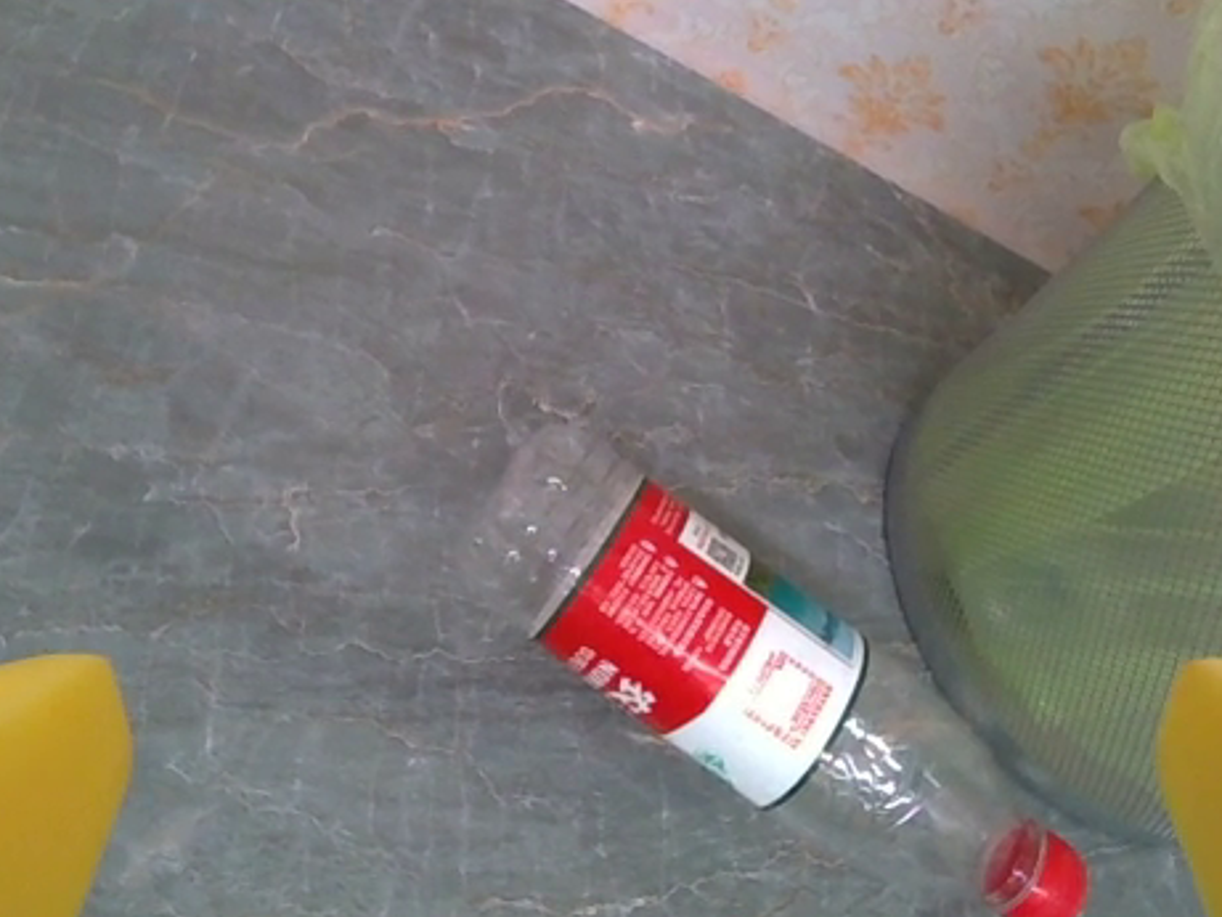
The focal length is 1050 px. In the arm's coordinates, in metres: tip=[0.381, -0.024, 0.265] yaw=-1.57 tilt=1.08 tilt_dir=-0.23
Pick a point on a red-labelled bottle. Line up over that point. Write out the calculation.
Red-labelled bottle: pixel (695, 640)
Going straight down, the gripper lands at: (300, 911)
Offset right in the picture ≈ 0.097 m
Offset up in the picture ≈ 0.071 m
Picture right, in the arm's axes = (cos(yaw), sin(yaw)) = (cos(-1.57), sin(-1.57)) = (0.001, -1.000)
Picture up, in the arm's axes = (-sin(yaw), cos(yaw)) = (1.000, 0.001)
Move = offset right × picture right + offset up × picture up = 0.097 × (0.001, -1.000) + 0.071 × (1.000, 0.001) = (0.071, -0.097) m
Target = tip + move = (0.381, -0.024) + (0.071, -0.097) = (0.452, -0.121) m
Length of the move = √(0.071² + (-0.097)²) = 0.120 m
Lined up to begin with (within 0.02 m)? 0.120 ≥ 0.02, so no
